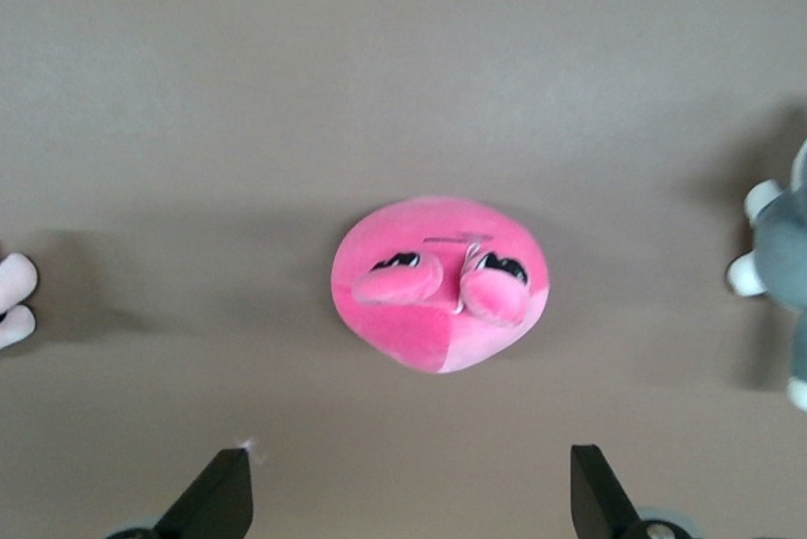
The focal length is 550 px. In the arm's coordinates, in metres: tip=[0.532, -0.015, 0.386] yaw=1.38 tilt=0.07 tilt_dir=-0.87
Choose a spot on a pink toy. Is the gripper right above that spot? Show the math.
Pink toy: at (439, 277)
Where the gripper would land: (443, 287)
Gap right in the picture ≈ -0.002 m
Gap up in the picture ≈ 0.012 m
Picture right, in the arm's axes = (cos(yaw), sin(yaw)) = (cos(1.38), sin(1.38)) = (0.190, 0.982)
Picture up, in the arm's axes = (-sin(yaw), cos(yaw)) = (-0.982, 0.190)
Move = gap right × picture right + gap up × picture up = -0.002 × (0.190, 0.982) + 0.012 × (-0.982, 0.190) = (-0.012, 0.000) m
Goal = tip + move = (0.532, -0.015) + (-0.012, 0.000) = (0.520, -0.015) m
Distance to move = √((-0.012)² + 0.000²) = 0.012 m
Lined up (within 0.02 m)? 0.012 < 0.02, so yes
